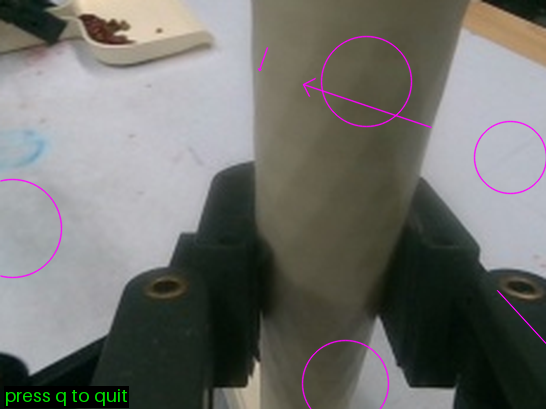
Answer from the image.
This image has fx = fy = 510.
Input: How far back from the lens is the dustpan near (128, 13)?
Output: 49.0 centimetres
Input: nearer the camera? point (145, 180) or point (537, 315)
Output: Point (537, 315)
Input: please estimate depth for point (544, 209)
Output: 31.2 centimetres
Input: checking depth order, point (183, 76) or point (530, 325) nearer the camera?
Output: Point (530, 325)
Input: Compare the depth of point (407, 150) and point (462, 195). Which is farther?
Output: Point (462, 195)
